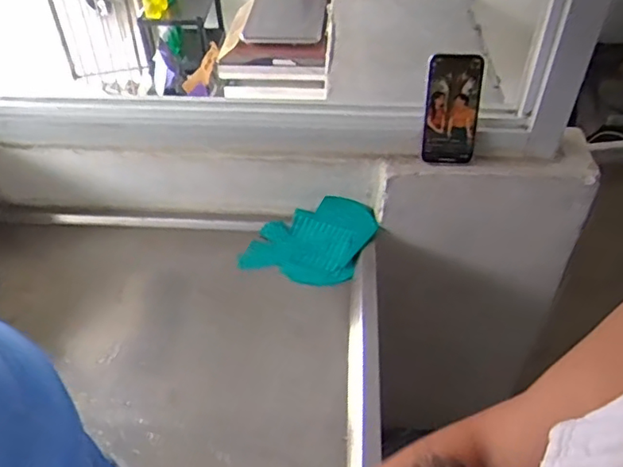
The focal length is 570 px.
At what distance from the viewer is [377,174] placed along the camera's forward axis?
2.615ft

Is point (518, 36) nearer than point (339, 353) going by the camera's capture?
No

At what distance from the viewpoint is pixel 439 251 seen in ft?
2.78

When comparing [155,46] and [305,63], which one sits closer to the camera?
[305,63]

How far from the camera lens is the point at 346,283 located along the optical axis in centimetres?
77.3

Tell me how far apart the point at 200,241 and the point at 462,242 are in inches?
15.18

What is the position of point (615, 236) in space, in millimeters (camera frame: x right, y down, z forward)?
(575, 5, 1082)

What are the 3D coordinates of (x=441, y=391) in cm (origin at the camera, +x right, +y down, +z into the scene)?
(25.0, 30.4, 109.8)

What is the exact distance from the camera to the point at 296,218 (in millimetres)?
848

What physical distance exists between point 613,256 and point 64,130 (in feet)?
3.30

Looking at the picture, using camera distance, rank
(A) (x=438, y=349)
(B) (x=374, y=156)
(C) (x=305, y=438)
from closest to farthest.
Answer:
(C) (x=305, y=438) < (B) (x=374, y=156) < (A) (x=438, y=349)

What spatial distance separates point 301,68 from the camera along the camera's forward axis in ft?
4.96

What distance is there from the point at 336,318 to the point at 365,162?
0.22 meters

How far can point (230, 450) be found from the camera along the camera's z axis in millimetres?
623

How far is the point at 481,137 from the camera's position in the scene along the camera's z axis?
0.76 m

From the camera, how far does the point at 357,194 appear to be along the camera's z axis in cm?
82.7

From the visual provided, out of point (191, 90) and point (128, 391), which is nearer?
point (128, 391)

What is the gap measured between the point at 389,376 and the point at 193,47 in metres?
1.67

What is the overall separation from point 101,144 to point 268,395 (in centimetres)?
42.6

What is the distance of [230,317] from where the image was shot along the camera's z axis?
2.509ft

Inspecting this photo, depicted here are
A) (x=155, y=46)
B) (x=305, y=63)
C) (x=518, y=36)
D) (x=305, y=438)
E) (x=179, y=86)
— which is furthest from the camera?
(x=155, y=46)

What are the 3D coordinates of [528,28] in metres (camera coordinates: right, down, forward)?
(0.483, -0.455, 1.272)

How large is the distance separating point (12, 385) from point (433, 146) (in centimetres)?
59.7
